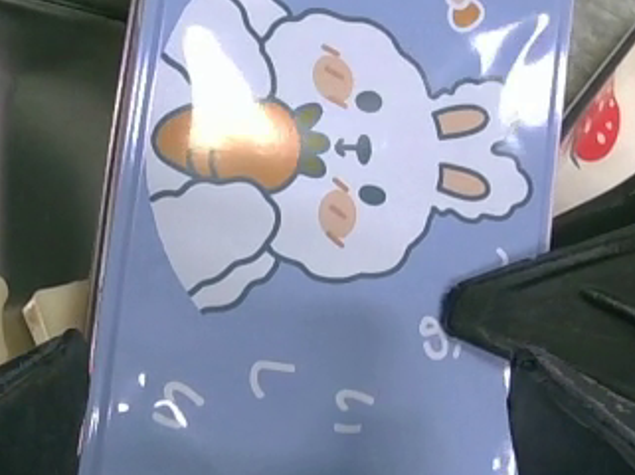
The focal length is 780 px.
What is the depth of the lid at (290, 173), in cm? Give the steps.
Actual size ≈ 11.3 cm
Endpoints: (114, 155), (548, 201)
Apparent size = √((548 − 114)² + (201 − 155)²) = 436 px
Depth = focal length × actual size / apparent size = 780 × 11.3 / 436 = 20.2 cm
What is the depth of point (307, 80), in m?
0.19
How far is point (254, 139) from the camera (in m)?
0.18
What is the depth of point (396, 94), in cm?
19.7
